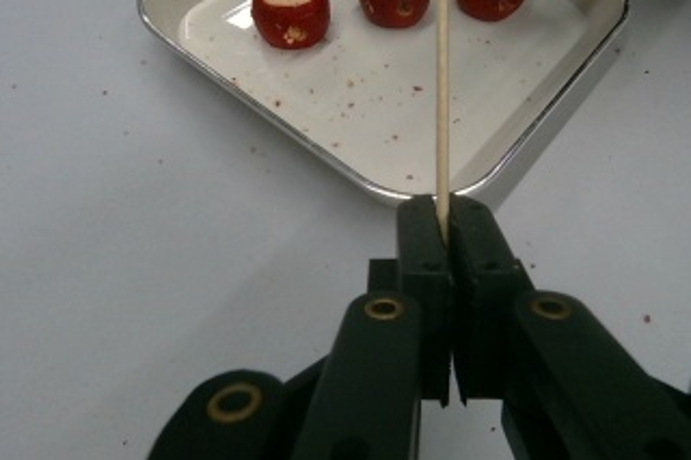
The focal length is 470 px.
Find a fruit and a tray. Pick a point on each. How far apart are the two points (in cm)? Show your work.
Fruit: pixel (292, 7), depth ≈ 16.8 cm
Tray: pixel (342, 93), depth ≈ 17.3 cm
Offset across the image ≈ 3.5 cm
Depth offset = 17.3 - 16.8 = 0.5 cm
Total distance = √(offset across the image² + depth offset²) = √(3.5² + 0.5²) = 3.5 cm
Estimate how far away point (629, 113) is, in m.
0.181
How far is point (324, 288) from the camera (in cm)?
13.8
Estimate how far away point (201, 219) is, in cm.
14.7
